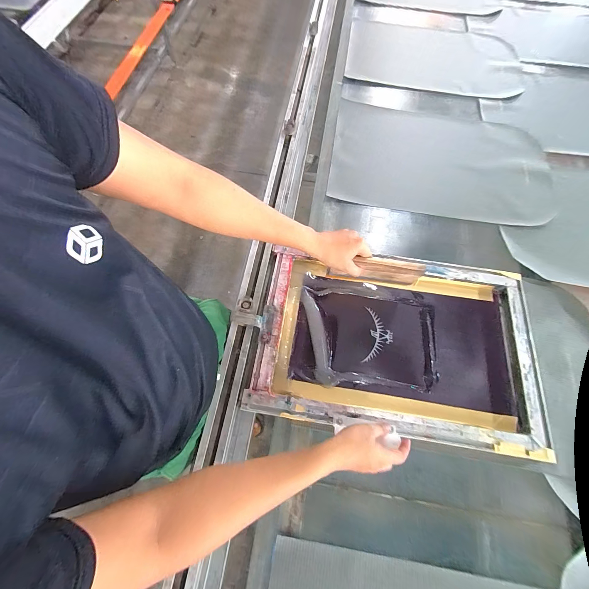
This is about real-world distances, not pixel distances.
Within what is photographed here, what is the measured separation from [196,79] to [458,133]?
2006 mm

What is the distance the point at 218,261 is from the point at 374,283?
109.1cm

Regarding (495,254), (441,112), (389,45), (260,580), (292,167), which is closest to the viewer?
(260,580)

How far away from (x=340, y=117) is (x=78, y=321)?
0.970 meters

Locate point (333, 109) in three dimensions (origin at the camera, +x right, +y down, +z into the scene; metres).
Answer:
(0.129, -0.618, 0.924)

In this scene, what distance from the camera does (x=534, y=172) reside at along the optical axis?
792 mm

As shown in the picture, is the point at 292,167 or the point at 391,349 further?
the point at 292,167

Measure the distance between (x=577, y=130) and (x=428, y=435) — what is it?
1017 millimetres

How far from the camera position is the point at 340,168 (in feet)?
2.724

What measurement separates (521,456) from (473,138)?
0.864 meters

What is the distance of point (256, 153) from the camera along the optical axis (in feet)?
6.355

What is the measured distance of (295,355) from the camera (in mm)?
596

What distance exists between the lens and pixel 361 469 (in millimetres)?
427

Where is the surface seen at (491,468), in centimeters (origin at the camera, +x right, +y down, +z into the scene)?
(38.0, 33.6, 53.4)

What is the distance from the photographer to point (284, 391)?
1.860 feet

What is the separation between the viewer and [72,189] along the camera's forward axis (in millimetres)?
213

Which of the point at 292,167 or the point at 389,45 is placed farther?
the point at 389,45

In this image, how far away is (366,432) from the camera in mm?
430

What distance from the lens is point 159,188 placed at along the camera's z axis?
0.342 metres

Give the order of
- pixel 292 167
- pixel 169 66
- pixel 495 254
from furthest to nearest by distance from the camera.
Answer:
pixel 169 66 > pixel 292 167 > pixel 495 254

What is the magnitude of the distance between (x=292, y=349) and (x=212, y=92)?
2195 mm

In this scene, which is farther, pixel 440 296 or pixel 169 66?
pixel 169 66

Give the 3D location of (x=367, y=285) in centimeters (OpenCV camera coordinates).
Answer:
(17.7, -2.2, 66.8)
